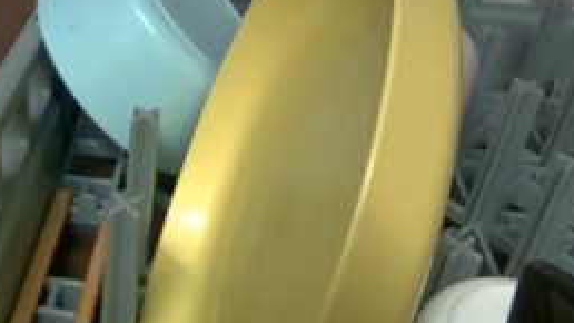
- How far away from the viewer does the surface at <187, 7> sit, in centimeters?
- 31.7cm
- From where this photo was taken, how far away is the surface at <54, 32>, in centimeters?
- 28.9cm
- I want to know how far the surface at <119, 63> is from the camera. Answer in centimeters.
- 28.8cm
